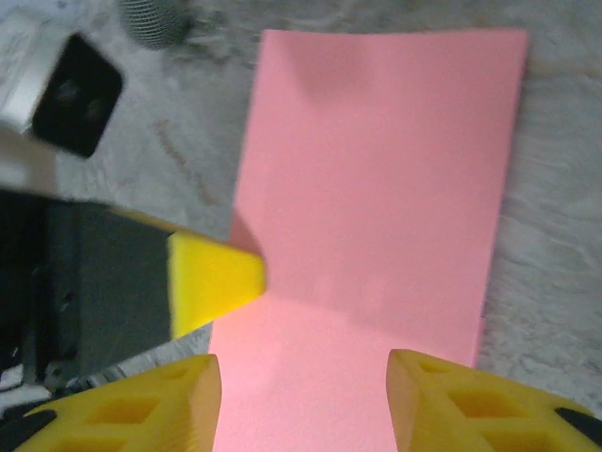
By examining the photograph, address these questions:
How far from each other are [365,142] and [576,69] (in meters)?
0.07

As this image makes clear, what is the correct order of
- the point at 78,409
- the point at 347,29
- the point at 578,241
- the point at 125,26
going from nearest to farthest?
the point at 78,409 < the point at 578,241 < the point at 347,29 < the point at 125,26

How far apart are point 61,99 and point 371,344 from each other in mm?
149

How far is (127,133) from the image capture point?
36.7 centimetres

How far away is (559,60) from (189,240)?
13.6 cm

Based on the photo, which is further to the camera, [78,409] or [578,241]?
[578,241]

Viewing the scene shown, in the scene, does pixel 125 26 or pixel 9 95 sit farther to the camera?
pixel 125 26

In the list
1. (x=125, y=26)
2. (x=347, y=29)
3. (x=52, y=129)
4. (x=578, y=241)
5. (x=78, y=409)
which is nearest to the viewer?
(x=78, y=409)

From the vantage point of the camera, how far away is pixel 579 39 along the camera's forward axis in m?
0.12

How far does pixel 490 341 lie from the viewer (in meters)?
0.13

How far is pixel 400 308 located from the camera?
142 mm

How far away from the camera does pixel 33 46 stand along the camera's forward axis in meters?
0.13

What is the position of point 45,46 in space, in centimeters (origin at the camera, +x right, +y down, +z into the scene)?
(-9.0, -6.3, 13.1)

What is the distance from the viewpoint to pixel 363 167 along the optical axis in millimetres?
149

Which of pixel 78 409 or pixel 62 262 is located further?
pixel 62 262

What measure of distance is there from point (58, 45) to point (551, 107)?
0.558 feet

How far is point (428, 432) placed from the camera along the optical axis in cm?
6.6

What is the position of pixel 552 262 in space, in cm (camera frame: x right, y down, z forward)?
(8.1, 1.2, 12.0)

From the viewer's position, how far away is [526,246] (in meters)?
0.12

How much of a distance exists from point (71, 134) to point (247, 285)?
0.306 ft

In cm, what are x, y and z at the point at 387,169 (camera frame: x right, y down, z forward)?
(3.4, -2.2, 14.7)

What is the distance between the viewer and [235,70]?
249 millimetres

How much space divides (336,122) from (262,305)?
81 mm
